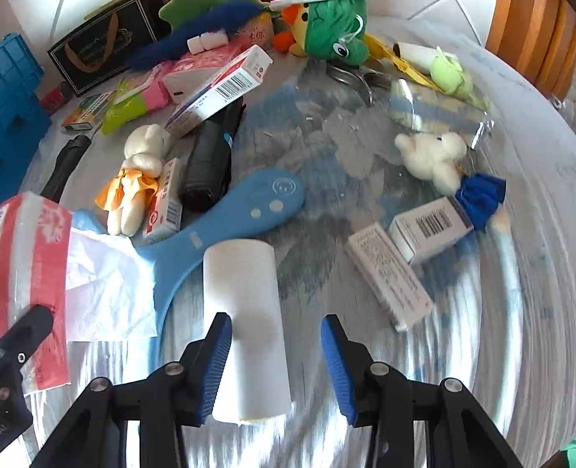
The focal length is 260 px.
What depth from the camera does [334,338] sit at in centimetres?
9.3

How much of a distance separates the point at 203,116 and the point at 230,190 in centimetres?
8.3

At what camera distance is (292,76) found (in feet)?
0.919

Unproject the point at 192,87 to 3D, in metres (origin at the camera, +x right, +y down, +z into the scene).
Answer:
(-0.115, -0.186, 0.268)

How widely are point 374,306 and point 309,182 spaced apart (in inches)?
4.41

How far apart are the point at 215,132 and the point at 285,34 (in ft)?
0.803

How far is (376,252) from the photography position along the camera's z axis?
16.2 centimetres

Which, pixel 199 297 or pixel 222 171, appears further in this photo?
pixel 222 171

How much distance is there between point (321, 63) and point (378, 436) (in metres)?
0.384

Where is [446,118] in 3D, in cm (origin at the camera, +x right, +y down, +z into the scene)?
(13.8, -10.2, 17.7)

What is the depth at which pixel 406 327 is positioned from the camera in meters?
0.140

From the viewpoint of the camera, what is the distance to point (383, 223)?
0.190 m

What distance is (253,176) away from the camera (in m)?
0.206

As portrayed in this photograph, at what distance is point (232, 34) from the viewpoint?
26.0cm

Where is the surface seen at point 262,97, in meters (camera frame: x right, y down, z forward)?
(-0.027, -0.162, 0.272)

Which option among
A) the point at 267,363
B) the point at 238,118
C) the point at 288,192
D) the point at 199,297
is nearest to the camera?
the point at 267,363

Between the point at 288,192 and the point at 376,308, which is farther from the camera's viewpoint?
the point at 288,192

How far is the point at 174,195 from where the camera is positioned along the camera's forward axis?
0.643ft

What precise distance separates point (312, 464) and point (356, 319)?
0.104m

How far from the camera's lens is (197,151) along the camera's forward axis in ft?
0.673

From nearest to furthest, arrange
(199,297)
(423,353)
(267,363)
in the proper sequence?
(267,363) < (423,353) < (199,297)

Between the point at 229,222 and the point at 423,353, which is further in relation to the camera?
the point at 229,222
